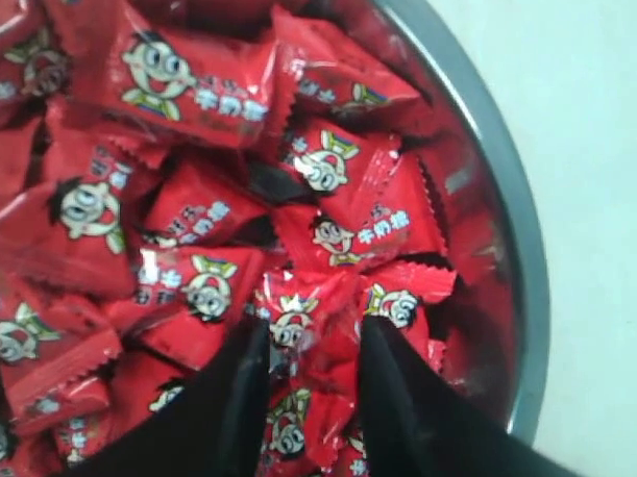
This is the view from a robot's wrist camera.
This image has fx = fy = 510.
How far away does the point at (316,226) sit from the point where this was shot? Report lengths in cm. Answer: Close to 13.7 cm.
How far away does the point at (55,390) sit from the point where this was shot? Report lengths in cm. Answer: Close to 11.3 cm.
How far away does the point at (572,192) sit from the point where this was shot? Report lengths in cm. Answer: Close to 16.2 cm.
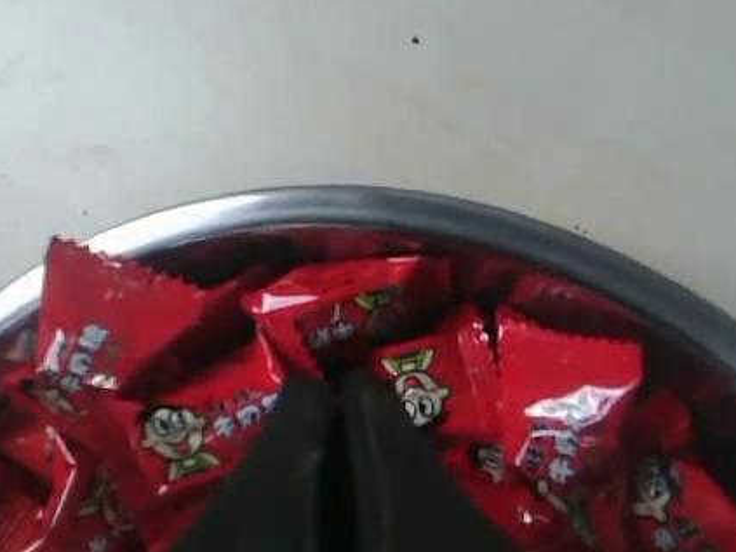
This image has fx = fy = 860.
How far away does the point at (592,218) sit from the point where this was shot? Report lengths in cm. Answer: Close to 18.6 cm.
How far away does the point at (545,505) sit from the point where this was shot? Report lengths in cm. Answer: Close to 15.3 cm.
How far away does the point at (555,512) sit from the point where this was shot? Report lengths in cm. Answer: Close to 15.3 cm.
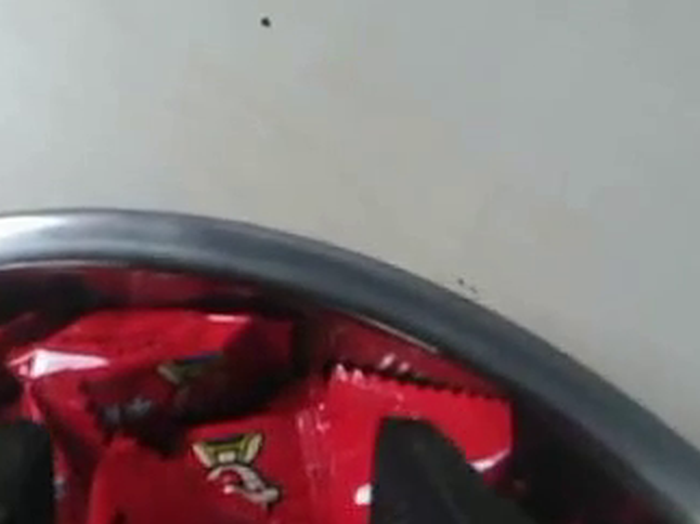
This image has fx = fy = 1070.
How far away does the point at (690,271) sit from the point where this was shot? Report lengths in cm. Answer: Close to 17.8 cm.
How far away does the point at (22,319) sit from the point where this was shot? Report lengths in cm. Answer: Close to 15.2 cm.
How far away does the point at (131,27) sit from the point where this was shot? Report lengths in cm. Answer: Close to 18.9 cm.
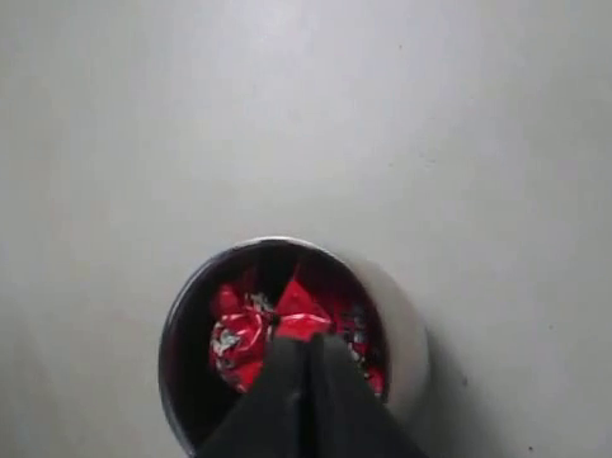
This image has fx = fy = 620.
How far away does the point at (1,157) sit from the point where this was shot? Report lengths in cm. Answer: Close to 31.5 cm.
How far away does the point at (409,166) sit from the point where this was shot? Report lengths in cm. Answer: Close to 24.8 cm.
How far away does the point at (391,435) sit from the point where this was shot? Report lengths in cm. Answer: Close to 8.3 cm.
